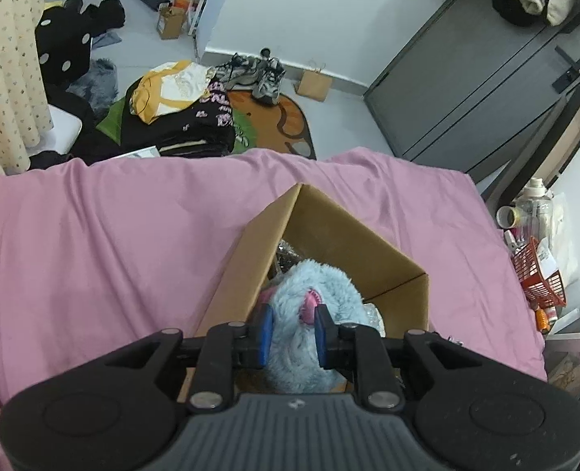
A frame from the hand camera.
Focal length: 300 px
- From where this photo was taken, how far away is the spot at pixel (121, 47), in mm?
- ~918 millimeters
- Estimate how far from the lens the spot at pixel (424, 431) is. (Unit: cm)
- ~4.7 centimeters
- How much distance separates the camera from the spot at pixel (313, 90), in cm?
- ~127.0 centimeters
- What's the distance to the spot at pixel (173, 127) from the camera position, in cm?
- ~72.8 centimeters
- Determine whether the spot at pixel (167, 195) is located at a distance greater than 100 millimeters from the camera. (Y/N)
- Y
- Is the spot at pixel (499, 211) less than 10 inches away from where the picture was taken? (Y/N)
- N
